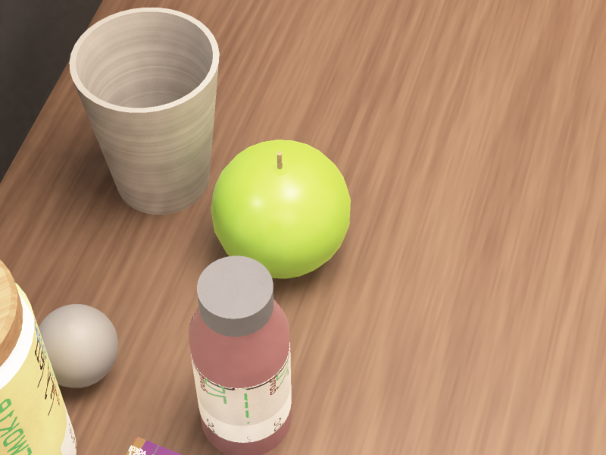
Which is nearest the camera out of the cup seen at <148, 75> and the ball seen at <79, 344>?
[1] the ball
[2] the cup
1
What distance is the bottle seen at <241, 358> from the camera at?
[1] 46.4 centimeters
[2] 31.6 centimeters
1
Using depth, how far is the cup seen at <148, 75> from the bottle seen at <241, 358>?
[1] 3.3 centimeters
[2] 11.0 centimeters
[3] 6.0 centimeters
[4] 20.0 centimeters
4
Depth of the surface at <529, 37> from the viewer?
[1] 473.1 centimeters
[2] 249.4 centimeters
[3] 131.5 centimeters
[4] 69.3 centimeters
4
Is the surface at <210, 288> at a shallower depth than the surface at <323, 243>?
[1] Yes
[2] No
1
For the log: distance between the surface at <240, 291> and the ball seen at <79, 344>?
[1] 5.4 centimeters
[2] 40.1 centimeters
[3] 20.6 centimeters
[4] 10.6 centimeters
4
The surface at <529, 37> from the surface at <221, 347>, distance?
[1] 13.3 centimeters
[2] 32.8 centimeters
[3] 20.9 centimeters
2
